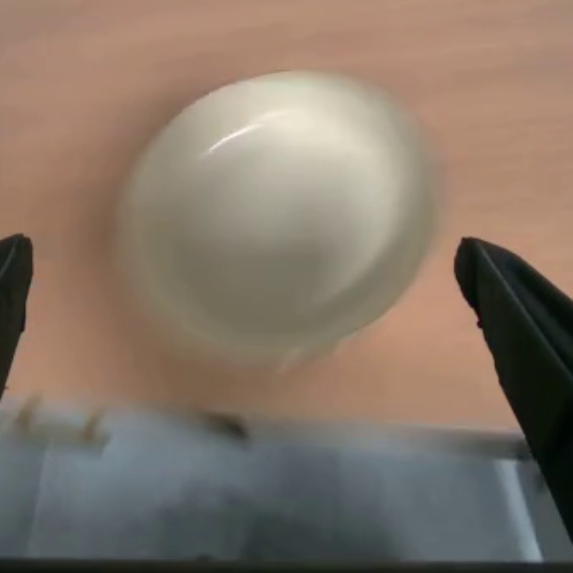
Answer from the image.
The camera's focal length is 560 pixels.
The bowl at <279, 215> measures 14.2 centimeters across.
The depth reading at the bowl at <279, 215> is 25.8 centimeters.
